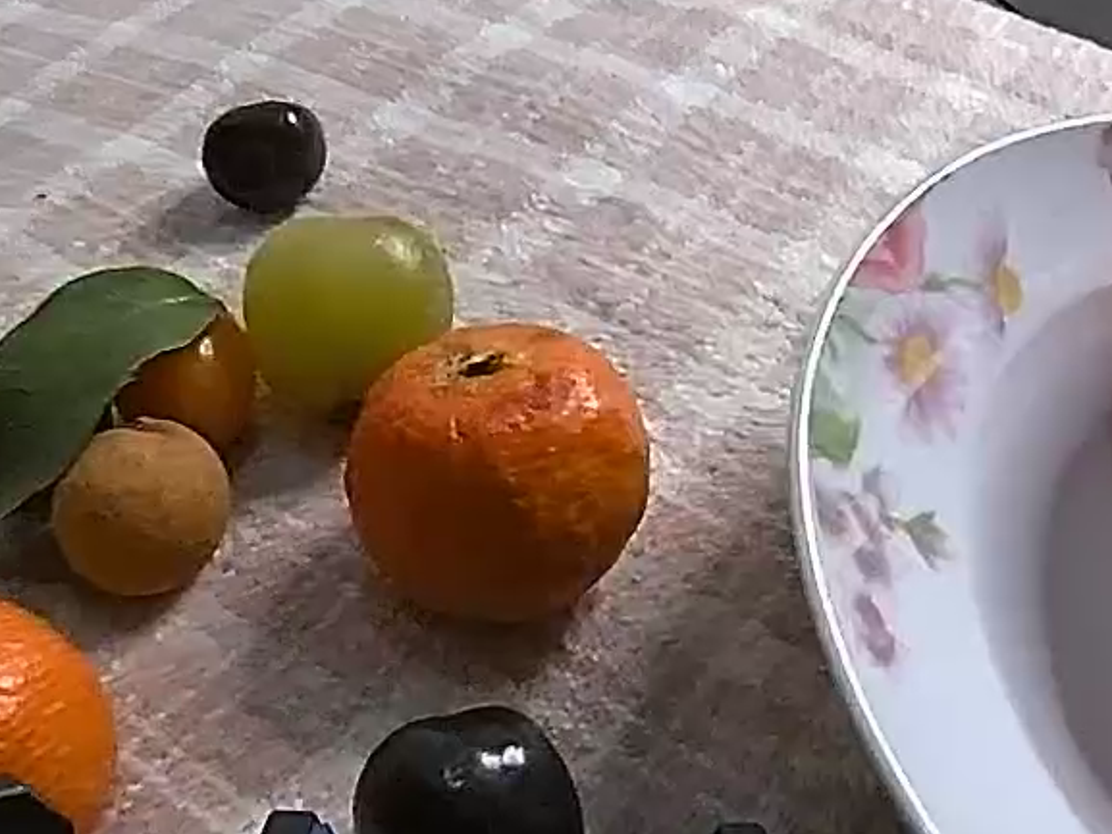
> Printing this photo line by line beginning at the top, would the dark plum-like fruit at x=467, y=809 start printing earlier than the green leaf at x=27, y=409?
no
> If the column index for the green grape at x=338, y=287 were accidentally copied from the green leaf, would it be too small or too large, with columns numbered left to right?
too small
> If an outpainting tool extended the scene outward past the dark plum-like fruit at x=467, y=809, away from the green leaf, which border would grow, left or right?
right
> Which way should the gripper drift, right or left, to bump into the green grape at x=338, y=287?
left
